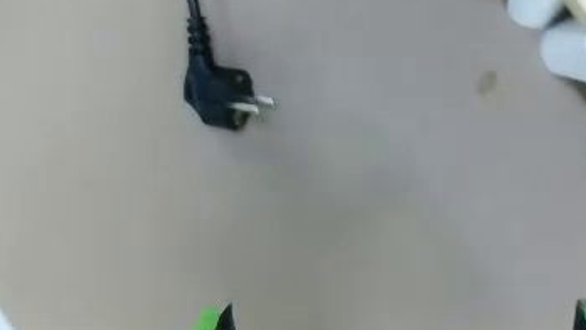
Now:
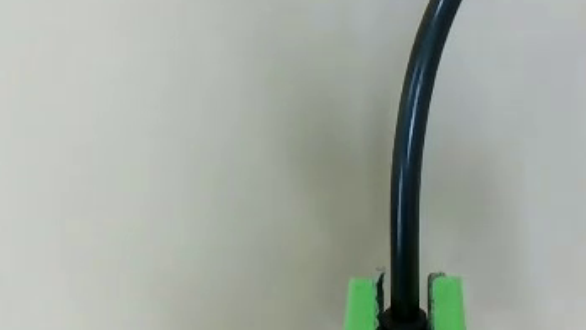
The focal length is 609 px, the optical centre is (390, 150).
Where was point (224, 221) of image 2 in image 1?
[97, 140]
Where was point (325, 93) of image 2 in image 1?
[128, 57]
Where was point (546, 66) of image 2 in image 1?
[235, 2]
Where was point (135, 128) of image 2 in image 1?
[44, 109]
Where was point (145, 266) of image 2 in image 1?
[64, 181]
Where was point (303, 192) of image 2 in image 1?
[131, 111]
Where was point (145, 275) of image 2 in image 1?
[65, 186]
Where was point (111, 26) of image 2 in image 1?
[22, 63]
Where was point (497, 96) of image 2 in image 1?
[213, 27]
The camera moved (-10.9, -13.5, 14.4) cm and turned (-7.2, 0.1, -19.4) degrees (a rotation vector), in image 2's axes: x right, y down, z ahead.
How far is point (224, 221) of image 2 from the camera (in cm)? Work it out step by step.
Same point in image 1: (97, 140)
Lens distortion: too large to triangulate
Estimated depth ≈ 20.4 cm
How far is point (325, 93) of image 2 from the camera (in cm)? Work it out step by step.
Same point in image 1: (128, 57)
Lens distortion: too large to triangulate
Estimated depth ≈ 20.2 cm
